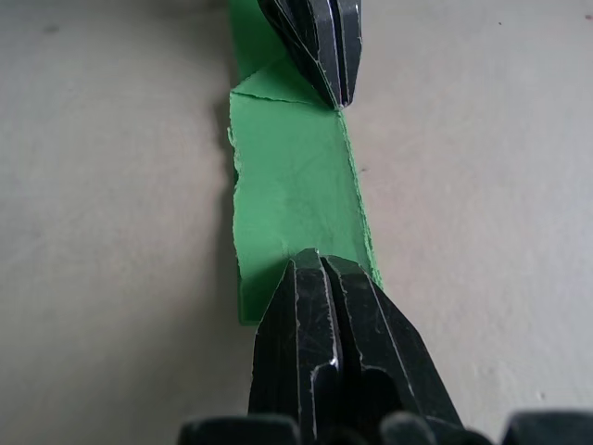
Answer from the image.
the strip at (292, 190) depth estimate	12 centimeters
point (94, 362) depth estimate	9 centimeters
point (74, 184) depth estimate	11 centimeters
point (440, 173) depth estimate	13 centimeters
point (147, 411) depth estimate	9 centimeters
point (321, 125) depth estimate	13 centimeters
